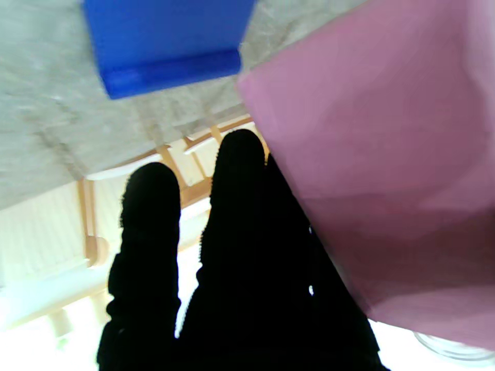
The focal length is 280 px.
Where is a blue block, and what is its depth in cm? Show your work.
Position in the image: (163, 41)
Edge pixels: (93, 49), (238, 49)
Apparent span = 238 − 93 = 145 px
Physical span ≈ 11.1 cm
Depth = focal length × physical span ÷ apparent span = 280 × 11.1 ÷ 145 = 21.4 cm
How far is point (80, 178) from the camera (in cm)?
45.2
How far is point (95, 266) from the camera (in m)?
0.44
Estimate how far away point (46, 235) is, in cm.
43.6
